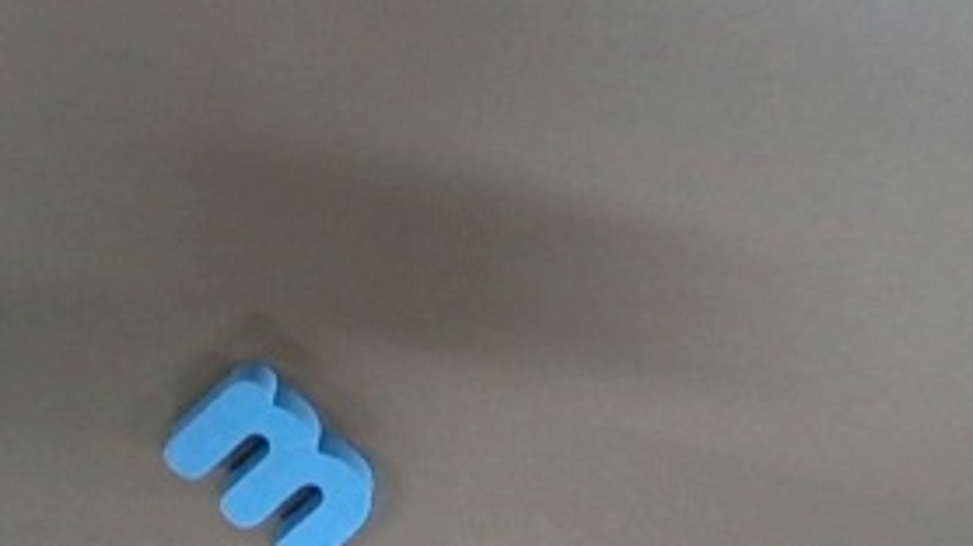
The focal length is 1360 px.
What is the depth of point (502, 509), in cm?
25.2
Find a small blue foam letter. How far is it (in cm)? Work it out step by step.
Pixel: (257, 425)
Opposite edges: (206, 400), (347, 541)
Apparent size = √((347 - 206)² + (541 - 400)²) = 199 px
Actual size ≈ 3.7 cm
Distance from the camera = focal length × actual size / apparent size = 1360 × 3.7 / 199 = 25.3 cm
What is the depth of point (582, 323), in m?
0.243
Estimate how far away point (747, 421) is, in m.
0.247
